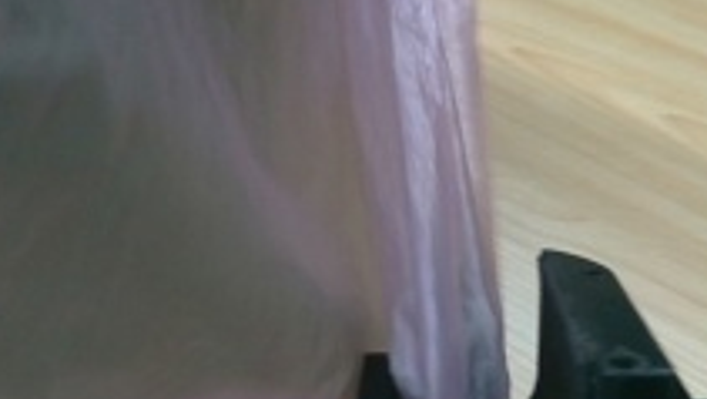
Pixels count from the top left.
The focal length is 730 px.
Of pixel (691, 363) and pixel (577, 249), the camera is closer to pixel (691, 363).
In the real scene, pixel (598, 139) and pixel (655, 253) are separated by 57 mm, point to point.
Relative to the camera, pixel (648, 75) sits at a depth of 286 mm.
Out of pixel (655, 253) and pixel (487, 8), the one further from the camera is pixel (487, 8).
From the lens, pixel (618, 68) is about 293 mm away.
